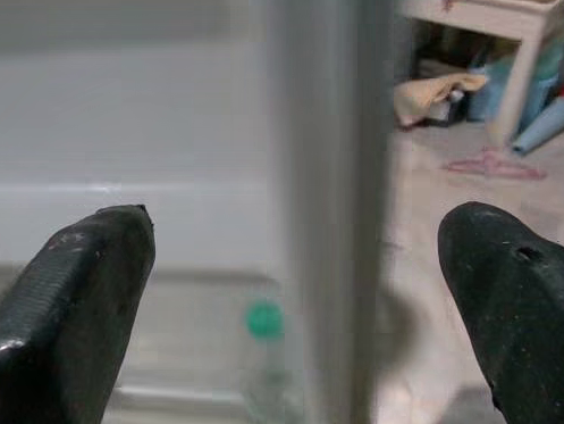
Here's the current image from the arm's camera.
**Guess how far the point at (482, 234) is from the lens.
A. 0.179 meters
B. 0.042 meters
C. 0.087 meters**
C

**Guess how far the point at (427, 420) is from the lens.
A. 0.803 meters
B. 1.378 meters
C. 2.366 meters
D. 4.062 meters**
A

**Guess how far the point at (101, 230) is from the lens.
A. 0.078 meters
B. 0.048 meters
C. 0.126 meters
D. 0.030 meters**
A

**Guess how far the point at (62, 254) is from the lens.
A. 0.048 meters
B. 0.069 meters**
B

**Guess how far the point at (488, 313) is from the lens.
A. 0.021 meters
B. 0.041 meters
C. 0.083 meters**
C

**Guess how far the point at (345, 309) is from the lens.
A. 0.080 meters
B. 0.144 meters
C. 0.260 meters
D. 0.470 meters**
C

